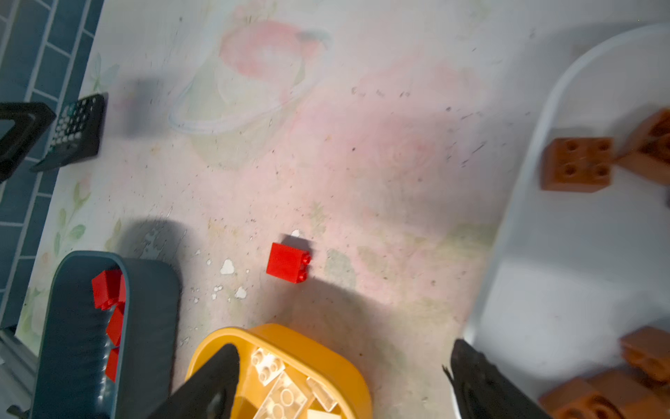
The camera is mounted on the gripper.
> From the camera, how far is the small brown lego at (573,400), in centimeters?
Around 15.2 centimeters
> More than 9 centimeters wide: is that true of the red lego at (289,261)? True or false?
False
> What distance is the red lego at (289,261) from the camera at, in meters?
Around 0.241 meters
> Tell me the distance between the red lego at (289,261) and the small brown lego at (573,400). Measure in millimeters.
Around 232 millimeters
